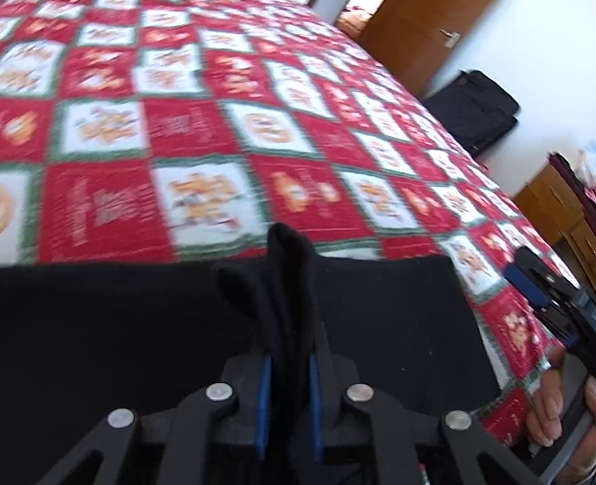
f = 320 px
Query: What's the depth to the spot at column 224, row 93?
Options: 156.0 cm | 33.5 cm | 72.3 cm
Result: 33.5 cm
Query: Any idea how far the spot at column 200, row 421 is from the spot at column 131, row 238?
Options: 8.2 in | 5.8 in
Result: 5.8 in
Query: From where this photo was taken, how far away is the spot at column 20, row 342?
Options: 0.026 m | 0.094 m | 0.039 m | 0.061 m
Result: 0.094 m
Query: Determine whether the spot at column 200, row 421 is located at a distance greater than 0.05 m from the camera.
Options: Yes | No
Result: Yes
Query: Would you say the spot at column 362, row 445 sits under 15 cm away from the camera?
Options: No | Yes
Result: Yes
